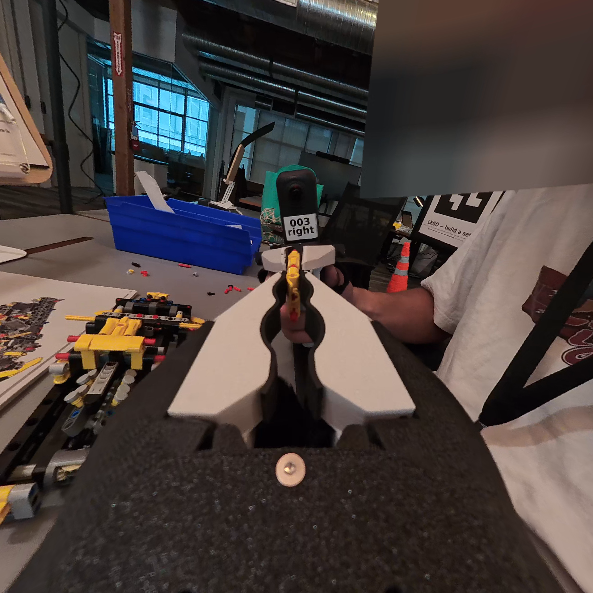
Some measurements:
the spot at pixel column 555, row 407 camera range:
20.5 centimeters
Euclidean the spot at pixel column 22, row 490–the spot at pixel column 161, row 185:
596.0 centimeters
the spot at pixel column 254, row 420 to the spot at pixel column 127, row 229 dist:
56.5 centimeters
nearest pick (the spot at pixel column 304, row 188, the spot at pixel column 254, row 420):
The spot at pixel column 254, row 420
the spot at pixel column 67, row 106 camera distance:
401.8 centimeters
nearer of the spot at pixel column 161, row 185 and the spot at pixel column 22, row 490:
The spot at pixel column 22, row 490
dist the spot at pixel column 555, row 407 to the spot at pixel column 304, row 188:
30.4 centimeters
